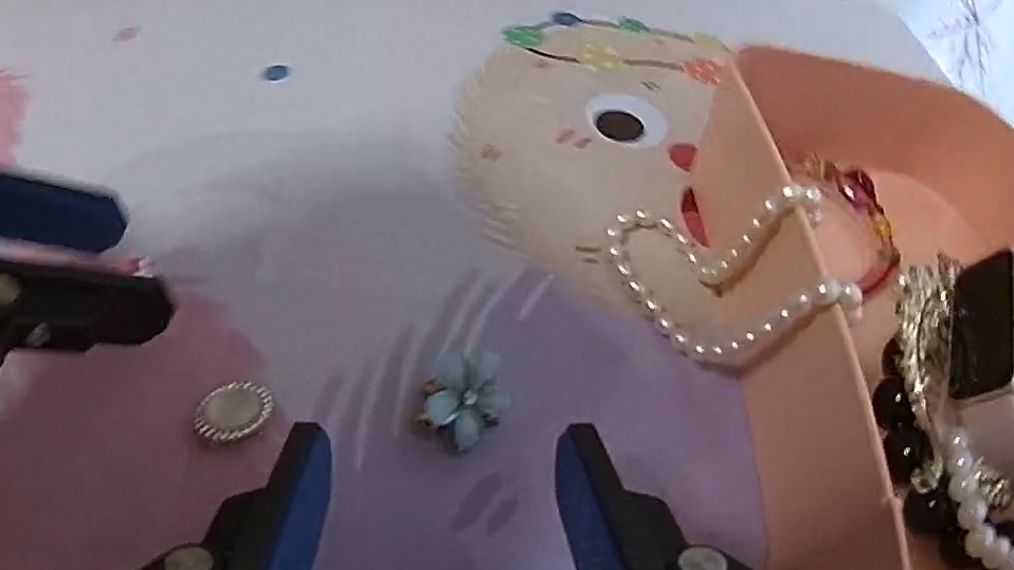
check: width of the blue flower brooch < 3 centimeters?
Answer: yes
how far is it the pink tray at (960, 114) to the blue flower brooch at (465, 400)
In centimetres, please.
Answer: About 20.5 centimeters apart.
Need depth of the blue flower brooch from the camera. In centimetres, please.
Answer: 15.0 centimeters from the camera.
